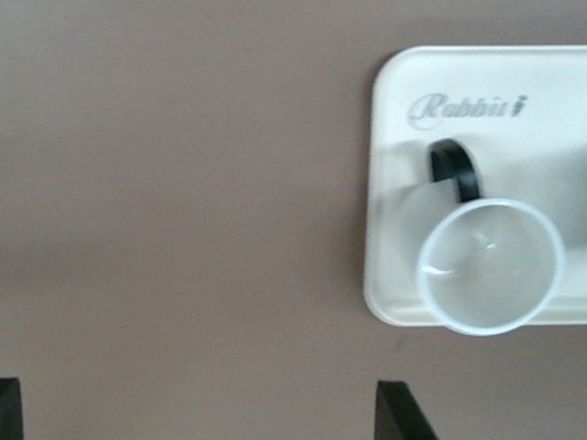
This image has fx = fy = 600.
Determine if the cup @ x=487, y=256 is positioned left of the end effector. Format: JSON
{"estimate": false}

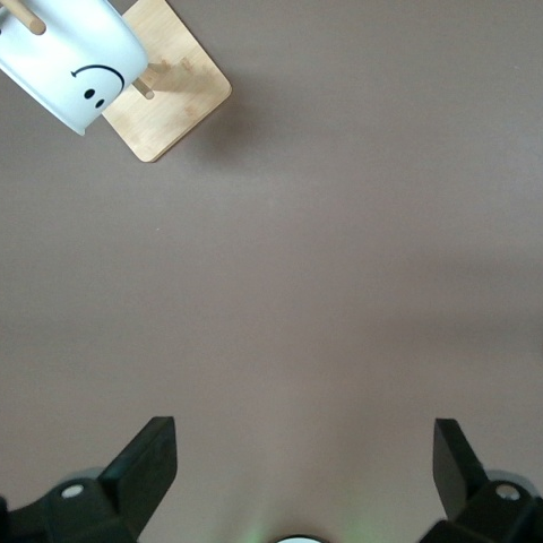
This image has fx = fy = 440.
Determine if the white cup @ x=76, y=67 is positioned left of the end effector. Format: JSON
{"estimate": true}

